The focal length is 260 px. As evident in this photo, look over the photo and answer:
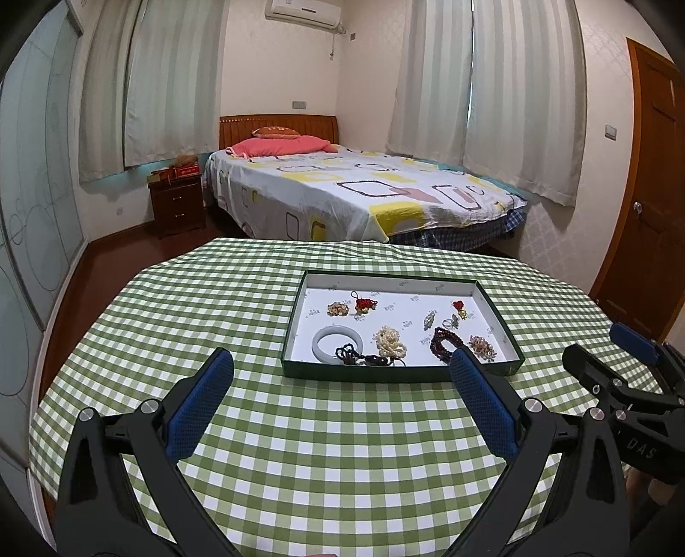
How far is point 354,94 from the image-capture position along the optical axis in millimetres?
2411

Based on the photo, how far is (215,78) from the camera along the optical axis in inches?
64.38

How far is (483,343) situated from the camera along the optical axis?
358 mm

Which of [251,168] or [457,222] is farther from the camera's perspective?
[251,168]

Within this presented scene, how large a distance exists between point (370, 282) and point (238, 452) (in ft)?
1.158

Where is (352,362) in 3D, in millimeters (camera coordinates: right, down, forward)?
(12, 107, 319)

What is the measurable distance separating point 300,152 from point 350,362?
2.137 metres

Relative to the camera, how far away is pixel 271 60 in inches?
76.99

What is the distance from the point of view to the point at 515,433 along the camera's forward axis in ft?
0.185

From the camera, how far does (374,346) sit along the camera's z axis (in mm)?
368

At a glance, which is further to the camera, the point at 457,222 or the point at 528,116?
the point at 528,116

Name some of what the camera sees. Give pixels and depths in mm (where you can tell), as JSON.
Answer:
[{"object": "black cord pendant", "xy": [364, 358]}, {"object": "pearl strand", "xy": [391, 341]}, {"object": "dark nightstand", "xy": [177, 204], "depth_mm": 1793}, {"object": "dark red bead bracelet", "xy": [445, 342]}, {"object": "shallow dark-green tray", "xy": [398, 374], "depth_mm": 300}, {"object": "white jade bangle", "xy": [337, 342]}]

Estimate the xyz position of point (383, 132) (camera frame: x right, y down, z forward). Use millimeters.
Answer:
(396, -1418, 2308)

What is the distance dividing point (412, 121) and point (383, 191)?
1.510 m

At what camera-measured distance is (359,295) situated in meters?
0.473

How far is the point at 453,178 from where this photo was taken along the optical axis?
4.805ft

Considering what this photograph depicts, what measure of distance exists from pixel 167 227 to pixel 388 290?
2.088 meters

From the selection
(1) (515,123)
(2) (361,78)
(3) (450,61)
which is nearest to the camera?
(1) (515,123)
